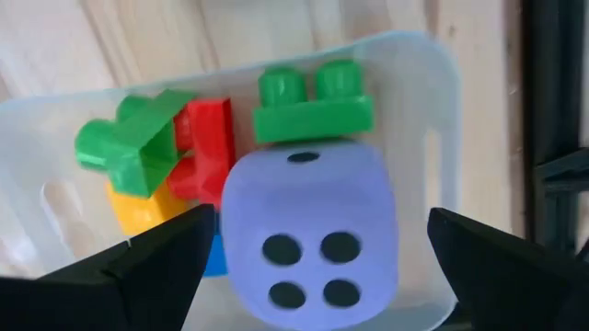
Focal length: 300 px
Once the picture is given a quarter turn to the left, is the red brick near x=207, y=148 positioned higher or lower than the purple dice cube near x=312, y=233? Lower
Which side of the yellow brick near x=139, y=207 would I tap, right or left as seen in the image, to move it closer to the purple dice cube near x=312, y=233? Left
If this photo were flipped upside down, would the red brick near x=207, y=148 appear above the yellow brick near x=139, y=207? No
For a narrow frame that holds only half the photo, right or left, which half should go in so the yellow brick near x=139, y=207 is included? Left
